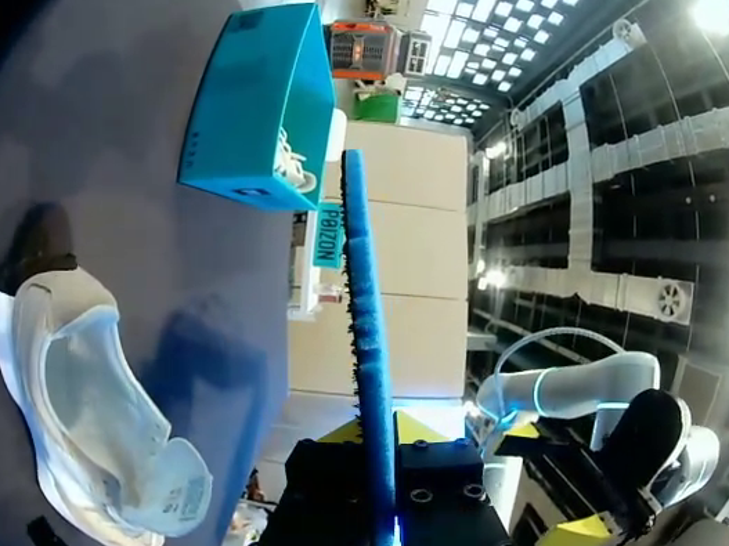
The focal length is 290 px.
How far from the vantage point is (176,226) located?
33.2 centimetres

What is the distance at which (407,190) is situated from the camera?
2.46m

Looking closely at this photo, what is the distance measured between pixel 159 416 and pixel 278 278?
736 millimetres

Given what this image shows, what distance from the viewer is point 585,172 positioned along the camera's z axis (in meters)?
4.46

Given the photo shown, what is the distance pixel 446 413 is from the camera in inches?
78.00

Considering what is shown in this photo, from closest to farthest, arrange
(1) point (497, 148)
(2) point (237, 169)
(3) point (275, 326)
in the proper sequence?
(2) point (237, 169)
(3) point (275, 326)
(1) point (497, 148)

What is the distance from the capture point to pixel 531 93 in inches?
233.54

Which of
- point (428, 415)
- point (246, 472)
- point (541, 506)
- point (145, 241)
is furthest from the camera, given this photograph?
point (541, 506)

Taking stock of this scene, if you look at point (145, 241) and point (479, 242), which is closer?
point (145, 241)

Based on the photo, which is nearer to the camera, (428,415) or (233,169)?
(233,169)

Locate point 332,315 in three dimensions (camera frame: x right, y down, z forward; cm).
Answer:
(-24.1, 32.0, 218.1)

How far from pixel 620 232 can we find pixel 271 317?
5.77 m

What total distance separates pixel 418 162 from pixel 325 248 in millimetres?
1308

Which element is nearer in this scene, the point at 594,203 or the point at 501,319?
the point at 594,203

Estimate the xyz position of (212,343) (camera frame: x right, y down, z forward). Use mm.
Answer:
(-268, 116, 452)

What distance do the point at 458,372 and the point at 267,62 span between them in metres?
2.35

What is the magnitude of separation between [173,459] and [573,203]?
670.2 cm

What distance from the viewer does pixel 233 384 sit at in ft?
1.76

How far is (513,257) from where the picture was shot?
6.82 m

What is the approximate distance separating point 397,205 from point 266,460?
260.6 cm

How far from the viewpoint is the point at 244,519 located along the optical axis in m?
1.52

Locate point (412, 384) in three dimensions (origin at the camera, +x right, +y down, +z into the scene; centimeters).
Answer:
(37.6, 88.1, 216.6)

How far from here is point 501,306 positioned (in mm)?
7183
